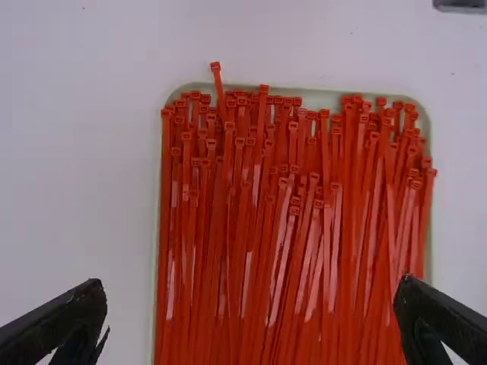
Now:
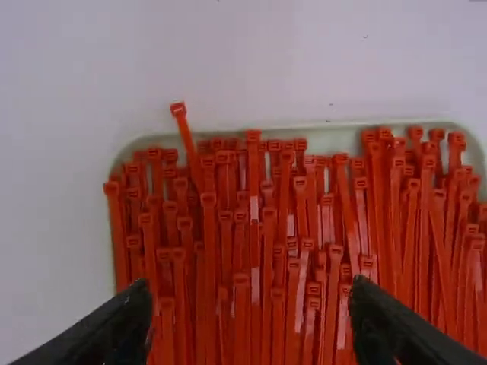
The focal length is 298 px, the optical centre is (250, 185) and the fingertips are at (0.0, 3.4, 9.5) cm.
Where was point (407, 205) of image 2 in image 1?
[368, 150]
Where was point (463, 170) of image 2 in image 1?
[411, 130]
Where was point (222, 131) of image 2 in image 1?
[244, 85]
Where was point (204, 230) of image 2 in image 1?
[224, 147]
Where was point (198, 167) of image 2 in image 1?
[225, 106]
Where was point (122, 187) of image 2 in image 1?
[172, 114]
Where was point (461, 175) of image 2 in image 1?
[410, 134]
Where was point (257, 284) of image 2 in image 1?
[256, 189]
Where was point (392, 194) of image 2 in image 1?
[358, 141]
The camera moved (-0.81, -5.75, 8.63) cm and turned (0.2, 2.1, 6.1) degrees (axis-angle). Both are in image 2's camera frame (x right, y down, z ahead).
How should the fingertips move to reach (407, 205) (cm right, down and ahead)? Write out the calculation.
In image 1: (368, 150)
Lens distortion: small
Corrected for the turn = (368, 150) rotated by (-0.2, -2.1, -6.1) degrees = (351, 140)
Parallax in y = 140 − 205 = -65 px
Pixels from centre = 140 − 185 = -45 px
Depth = (focal length × move down − pixels from centre × move ahead) / parallax = (298 × (-5.75) − (-45) × 8.63) / (-65) = (-1713.5 − (-388.35)) / (-65) = -1325.15 / (-65) = 20.4 cm
Right of the camera = (x − centre x) × depth / focal length = (407 − 250) × 20.4 / 298 = 10.7 cm
Down from the camera = (y − centre y) × depth / focal length = (205 − 185) × 20.4 / 298 = 1.4 cm
From the fingertips = (right, down, depth) − fingertips = (10.7, 1.4, 20.4) − (0.0, 3.4, 9.5) = (10.7, -2.0, 10.9) cm
Between the fingers? no
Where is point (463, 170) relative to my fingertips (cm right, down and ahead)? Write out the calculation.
In image 1: (411, 130)
Lens distortion: small
Corrected for the turn = (411, 130) rotated by (-0.2, -2.1, -6.1) degrees = (391, 116)
Parallax in x = 391 − 463 = -72 px
Pixels from centre = 391 − 250 = 141 px
Depth = (focal length × move right − pixels from centre × move ahead) / parallax = (298 × (-0.81) − 141 × 8.63) / (-72) = (-241.38 − 1216.83) / (-72) = -1458.21 / (-72) = 20.3 cm
Right of the camera ≈ 14.7 cm
Down from the camera ≈ -1.0 cm
From the fingertips = (right, down, depth) − fingertips = (14.7, -1.0, 20.3) − (0.0, 3.4, 9.5) = (14.7, -4.4, 10.8) cm
Between the fingers? no
